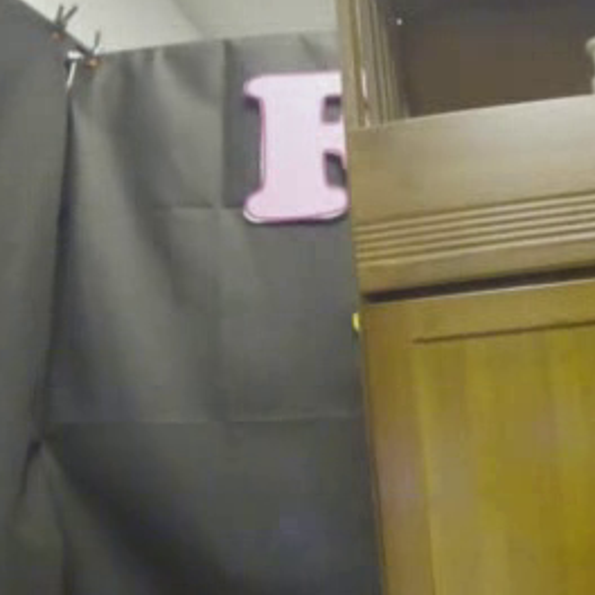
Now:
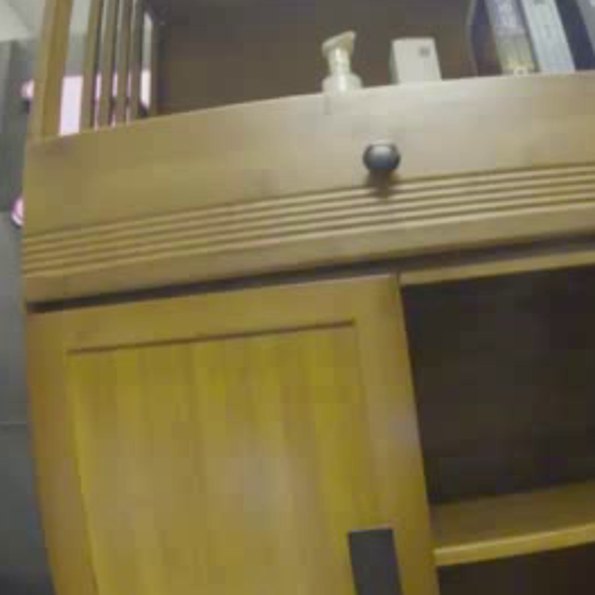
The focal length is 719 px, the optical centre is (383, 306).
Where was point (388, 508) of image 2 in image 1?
out of view
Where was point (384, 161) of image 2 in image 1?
out of view
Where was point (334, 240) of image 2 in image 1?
out of view
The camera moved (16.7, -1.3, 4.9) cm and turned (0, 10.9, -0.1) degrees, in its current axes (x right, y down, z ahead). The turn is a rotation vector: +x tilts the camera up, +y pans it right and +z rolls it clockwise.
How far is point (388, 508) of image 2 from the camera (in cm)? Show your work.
Same point in image 1: out of view, so can't triangulate
Depth by eye ~ 47.3 cm
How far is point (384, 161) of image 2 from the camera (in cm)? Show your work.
Same point in image 1: out of view, so can't triangulate
Depth by eye ~ 50.4 cm
